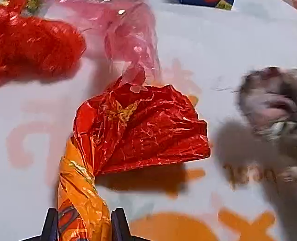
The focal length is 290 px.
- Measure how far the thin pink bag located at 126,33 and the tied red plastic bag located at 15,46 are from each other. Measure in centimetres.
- 7 centimetres
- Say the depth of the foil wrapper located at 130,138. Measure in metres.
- 0.14 metres
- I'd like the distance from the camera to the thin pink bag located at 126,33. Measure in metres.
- 0.18 metres
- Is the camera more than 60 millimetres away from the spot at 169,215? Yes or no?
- yes
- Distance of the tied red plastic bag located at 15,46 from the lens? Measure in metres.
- 0.17 metres
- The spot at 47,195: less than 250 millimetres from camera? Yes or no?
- yes
